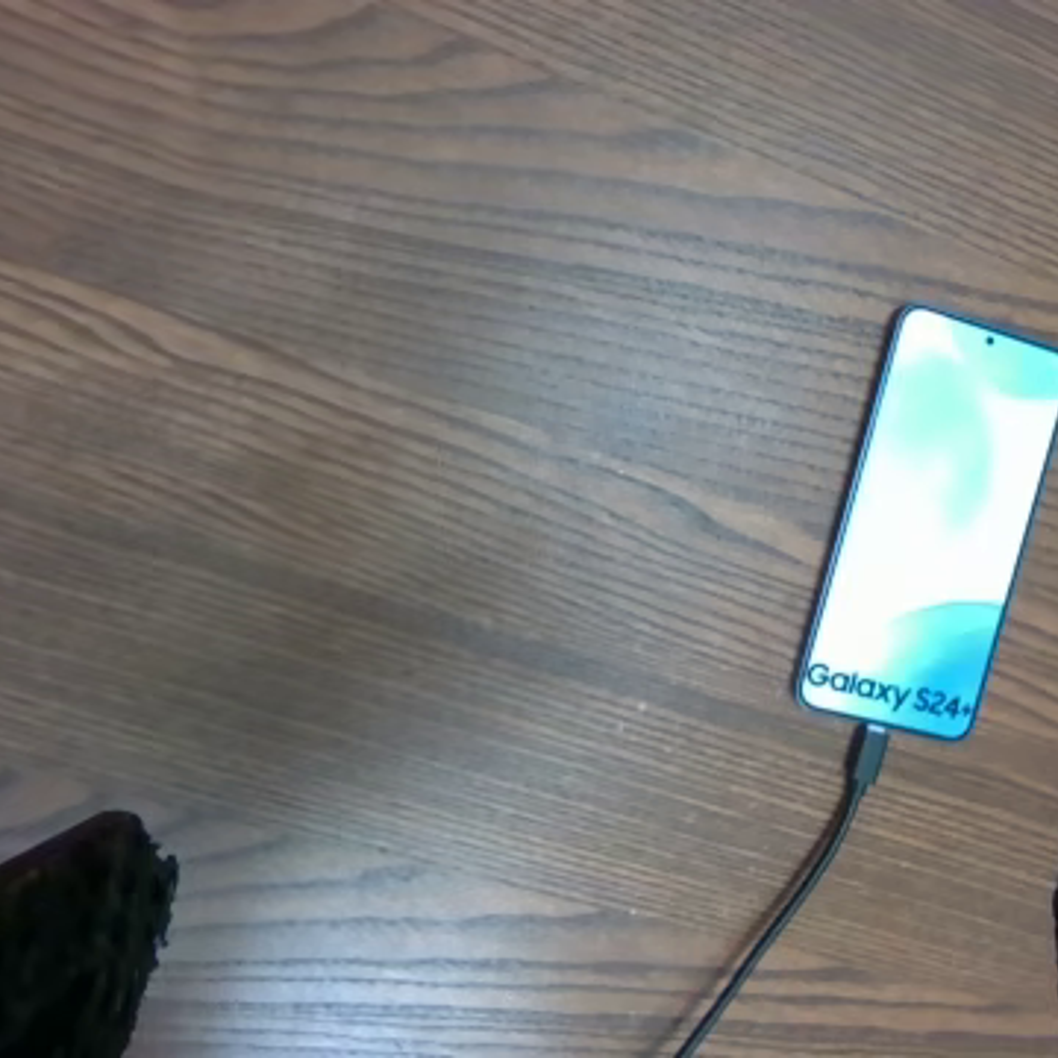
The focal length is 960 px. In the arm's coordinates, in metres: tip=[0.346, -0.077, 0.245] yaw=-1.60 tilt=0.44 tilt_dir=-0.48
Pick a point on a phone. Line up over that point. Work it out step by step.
Phone: at (971, 383)
Spot straight below the gripper: (480, 577)
Gap right in the image ≈ 0.183 m
Gap up in the image ≈ 0.073 m
Image right, in the arm's axes = (cos(yaw), sin(yaw)) = (cos(-1.60), sin(-1.60)) = (-0.029, -1.000)
Image up, in the arm's axes = (-sin(yaw), cos(yaw)) = (1.000, -0.029)
Move = gap right × image right + gap up × image up = 0.183 × (-0.029, -1.000) + 0.073 × (1.000, -0.029) = (0.068, -0.185) m
New position = tip + move = (0.346, -0.077) + (0.068, -0.185) = (0.414, -0.262) m
Length of the move = √(0.068² + (-0.185)²) = 0.197 m
Already lined up (within 0.02 m)? 0.197 ≥ 0.02, so no
